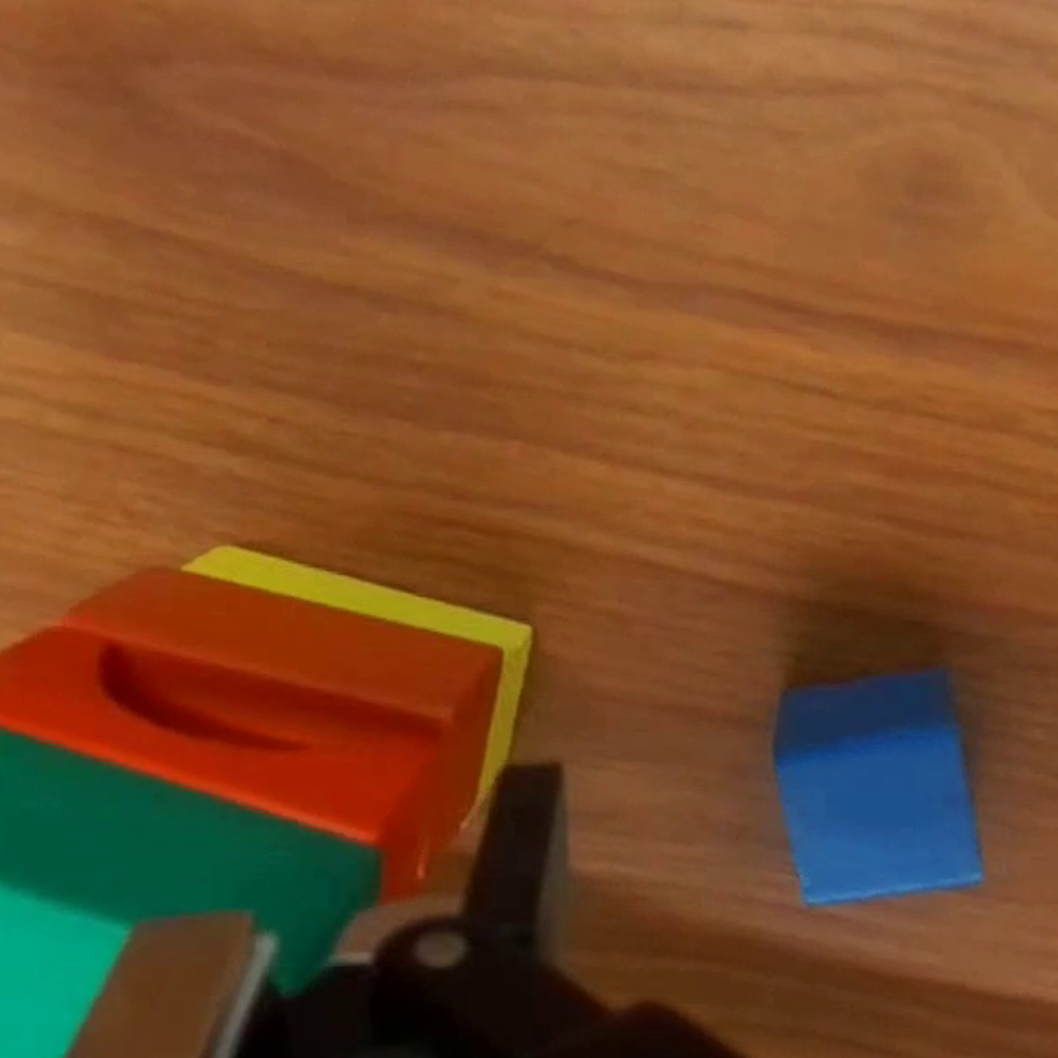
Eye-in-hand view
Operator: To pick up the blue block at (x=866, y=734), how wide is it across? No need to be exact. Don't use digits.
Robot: Three centimetres
